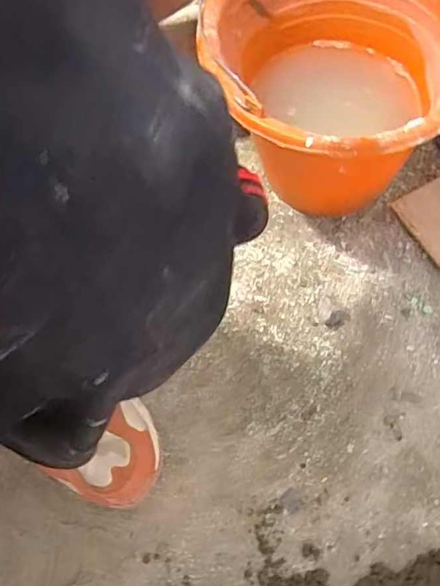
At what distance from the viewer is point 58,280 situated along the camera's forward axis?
0.357 feet

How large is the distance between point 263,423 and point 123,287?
0.409m

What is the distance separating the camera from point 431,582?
0.392m

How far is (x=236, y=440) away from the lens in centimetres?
49.2

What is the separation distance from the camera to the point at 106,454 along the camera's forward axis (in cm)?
44.9

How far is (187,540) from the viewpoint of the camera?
458mm

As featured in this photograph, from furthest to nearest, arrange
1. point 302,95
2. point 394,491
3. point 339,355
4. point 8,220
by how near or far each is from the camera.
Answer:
point 302,95
point 339,355
point 394,491
point 8,220

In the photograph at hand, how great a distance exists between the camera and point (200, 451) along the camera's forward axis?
49.3 centimetres

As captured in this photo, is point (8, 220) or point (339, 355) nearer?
point (8, 220)

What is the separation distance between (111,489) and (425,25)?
1.781 feet

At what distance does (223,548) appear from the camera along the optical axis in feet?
1.475

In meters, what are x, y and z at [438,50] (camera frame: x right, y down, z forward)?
(0.213, -0.227, 0.515)

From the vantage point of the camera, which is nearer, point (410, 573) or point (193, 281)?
point (193, 281)

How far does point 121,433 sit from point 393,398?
0.899ft

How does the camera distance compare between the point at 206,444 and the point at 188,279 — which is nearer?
the point at 188,279

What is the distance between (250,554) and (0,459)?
0.277m

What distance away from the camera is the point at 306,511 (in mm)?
455

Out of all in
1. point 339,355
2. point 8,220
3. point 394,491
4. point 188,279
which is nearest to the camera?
point 8,220

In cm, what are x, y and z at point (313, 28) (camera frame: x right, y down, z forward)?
(10.5, -27.9, 59.6)

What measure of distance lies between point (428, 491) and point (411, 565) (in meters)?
0.073

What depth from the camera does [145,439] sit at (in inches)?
18.48

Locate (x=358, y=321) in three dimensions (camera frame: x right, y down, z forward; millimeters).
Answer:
(152, 34, 538)

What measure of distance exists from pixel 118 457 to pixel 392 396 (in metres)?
0.279
